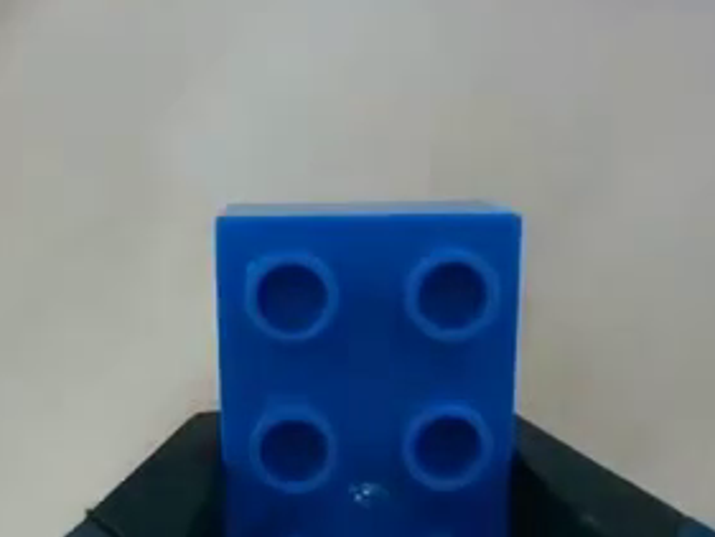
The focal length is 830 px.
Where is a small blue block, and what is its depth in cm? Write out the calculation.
Position in the image: (365, 291)
Edge pixels: (227, 478), (507, 478)
Apparent span = 507 − 227 = 280 px
True span ≈ 3.0 cm
Depth = focal length × true span ÷ apparent span = 830 × 3.0 ÷ 280 = 8.9 cm
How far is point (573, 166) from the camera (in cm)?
19.2
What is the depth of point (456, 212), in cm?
8.4
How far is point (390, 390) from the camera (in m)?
0.085
